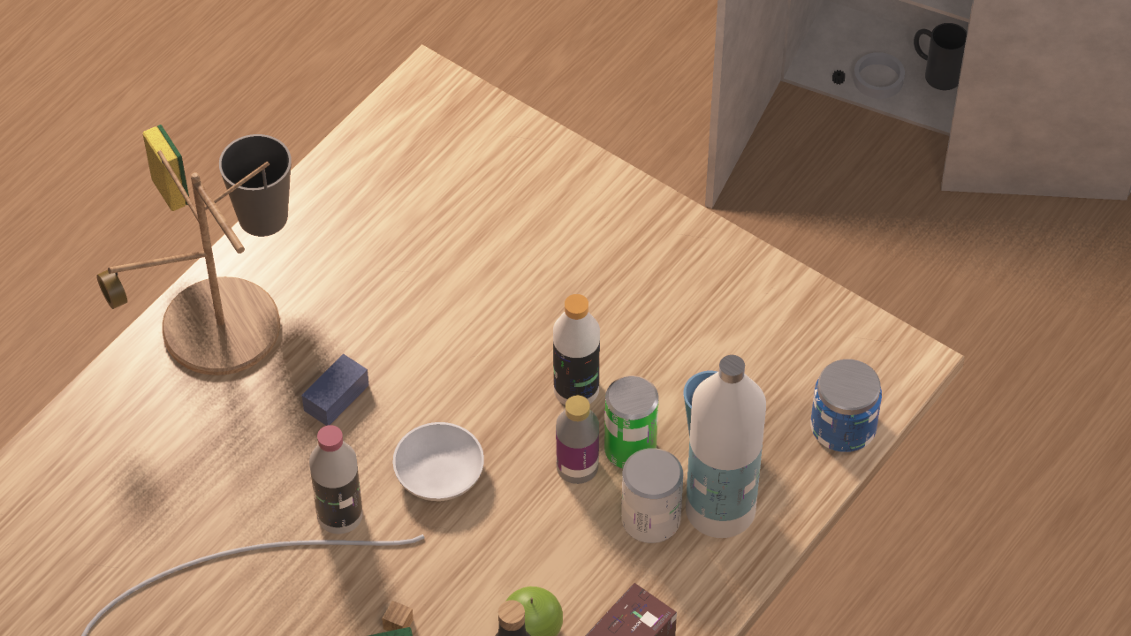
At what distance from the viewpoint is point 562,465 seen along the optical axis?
347.2 centimetres

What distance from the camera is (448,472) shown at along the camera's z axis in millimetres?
3497

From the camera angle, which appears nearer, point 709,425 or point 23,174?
point 709,425

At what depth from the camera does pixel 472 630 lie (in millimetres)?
3367

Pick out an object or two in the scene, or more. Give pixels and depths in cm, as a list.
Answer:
- bottle (724, 450): 328.5 cm
- cube (397, 617): 334.7 cm

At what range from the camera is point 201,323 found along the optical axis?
3622 millimetres

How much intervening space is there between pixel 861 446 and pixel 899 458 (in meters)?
1.143

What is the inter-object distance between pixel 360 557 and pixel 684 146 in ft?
5.842

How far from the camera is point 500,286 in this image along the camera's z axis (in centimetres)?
367.4

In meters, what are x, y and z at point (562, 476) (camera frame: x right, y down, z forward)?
(-0.004, 0.200, 3.492)

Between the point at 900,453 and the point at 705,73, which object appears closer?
the point at 900,453

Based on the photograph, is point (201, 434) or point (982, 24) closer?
point (201, 434)

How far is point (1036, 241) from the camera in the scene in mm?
4904

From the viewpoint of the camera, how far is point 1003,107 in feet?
15.665

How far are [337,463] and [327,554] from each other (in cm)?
15.1

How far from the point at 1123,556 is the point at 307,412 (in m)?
1.597

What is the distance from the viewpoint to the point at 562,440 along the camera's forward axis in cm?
342.5

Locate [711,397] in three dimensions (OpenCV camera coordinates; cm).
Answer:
(17.1, 9.3, 324.7)
